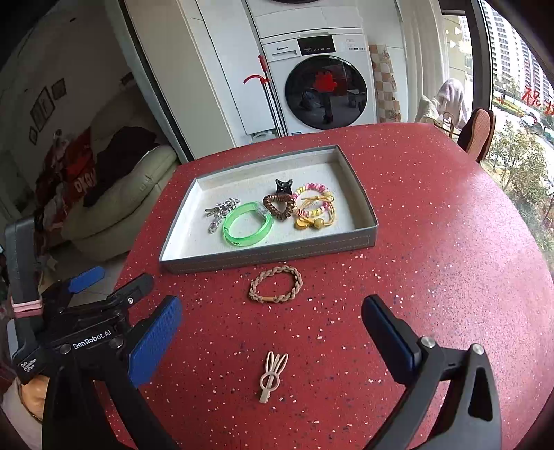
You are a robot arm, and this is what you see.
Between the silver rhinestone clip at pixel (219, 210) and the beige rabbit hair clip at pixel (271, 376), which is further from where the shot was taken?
the silver rhinestone clip
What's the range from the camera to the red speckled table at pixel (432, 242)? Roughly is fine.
22 centimeters
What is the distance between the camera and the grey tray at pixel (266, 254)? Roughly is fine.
25 centimeters
